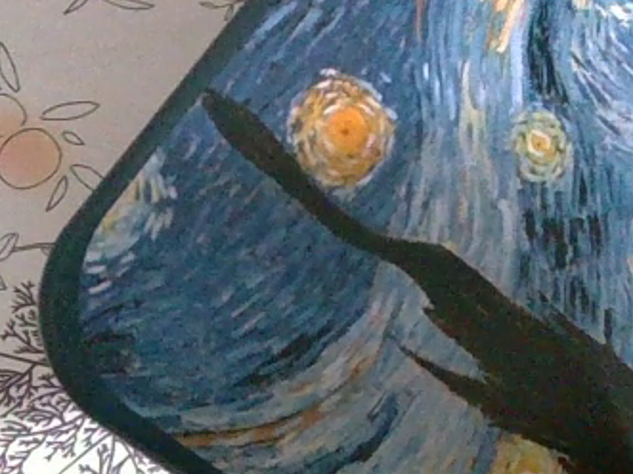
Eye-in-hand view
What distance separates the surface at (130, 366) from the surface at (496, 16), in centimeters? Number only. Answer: 6.1
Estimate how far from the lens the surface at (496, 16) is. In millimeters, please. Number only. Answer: 94
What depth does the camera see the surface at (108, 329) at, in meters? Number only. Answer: 0.077
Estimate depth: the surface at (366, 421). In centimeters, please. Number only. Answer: 8.7
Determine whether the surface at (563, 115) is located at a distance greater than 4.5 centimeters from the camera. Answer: Yep
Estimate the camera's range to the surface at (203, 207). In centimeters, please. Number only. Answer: 8.0
